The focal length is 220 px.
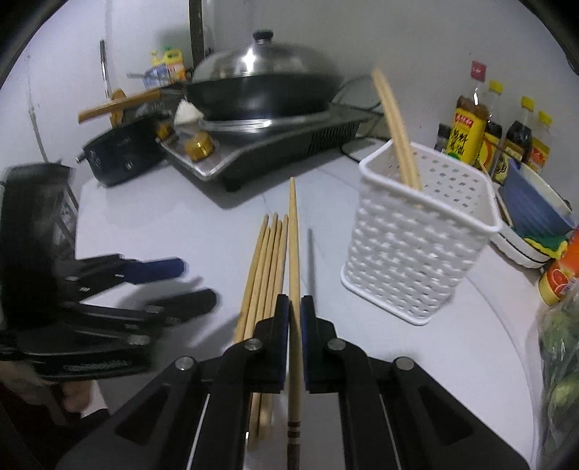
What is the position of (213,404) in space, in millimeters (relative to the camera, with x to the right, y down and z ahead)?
(-23, 48, 49)

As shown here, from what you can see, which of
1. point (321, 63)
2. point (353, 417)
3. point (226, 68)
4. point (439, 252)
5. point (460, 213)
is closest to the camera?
point (353, 417)

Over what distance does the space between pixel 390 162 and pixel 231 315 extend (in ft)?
0.637

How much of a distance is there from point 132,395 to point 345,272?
0.230 meters

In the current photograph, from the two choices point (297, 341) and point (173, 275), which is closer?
point (297, 341)

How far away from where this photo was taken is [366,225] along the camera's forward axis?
0.483 feet

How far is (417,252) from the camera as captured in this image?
13.0 cm

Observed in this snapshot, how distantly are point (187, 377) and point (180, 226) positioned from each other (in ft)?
0.832

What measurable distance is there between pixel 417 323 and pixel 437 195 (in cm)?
12.3

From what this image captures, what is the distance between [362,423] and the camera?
43 millimetres

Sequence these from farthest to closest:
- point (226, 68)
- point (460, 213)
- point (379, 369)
1. point (226, 68)
2. point (460, 213)
3. point (379, 369)

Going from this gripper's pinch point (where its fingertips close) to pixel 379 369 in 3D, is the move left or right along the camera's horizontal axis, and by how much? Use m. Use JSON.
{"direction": "right", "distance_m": 0.032}

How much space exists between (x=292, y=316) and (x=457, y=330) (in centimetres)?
16.8

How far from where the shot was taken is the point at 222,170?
0.808 feet

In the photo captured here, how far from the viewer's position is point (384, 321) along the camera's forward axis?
17.4 centimetres

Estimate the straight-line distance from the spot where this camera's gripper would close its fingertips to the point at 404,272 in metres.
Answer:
0.084

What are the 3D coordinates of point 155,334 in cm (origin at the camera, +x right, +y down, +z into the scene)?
(-6.9, 4.6, 8.9)

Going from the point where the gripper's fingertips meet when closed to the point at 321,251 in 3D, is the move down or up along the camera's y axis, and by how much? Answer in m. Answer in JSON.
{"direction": "up", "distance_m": 0.027}

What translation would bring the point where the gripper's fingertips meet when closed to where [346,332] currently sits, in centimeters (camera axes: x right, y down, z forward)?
(4.4, 3.8, 4.1)

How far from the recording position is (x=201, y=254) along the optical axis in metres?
0.236

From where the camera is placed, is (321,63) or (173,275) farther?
(321,63)

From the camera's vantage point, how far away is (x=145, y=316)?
0.095 metres

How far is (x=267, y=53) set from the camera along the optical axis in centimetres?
26.0

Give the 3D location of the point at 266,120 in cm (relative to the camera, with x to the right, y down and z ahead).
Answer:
(-4.2, -19.2, 31.1)

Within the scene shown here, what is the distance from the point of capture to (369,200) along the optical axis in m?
0.134

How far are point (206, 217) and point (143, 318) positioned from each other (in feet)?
0.688

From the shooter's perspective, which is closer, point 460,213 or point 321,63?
point 460,213
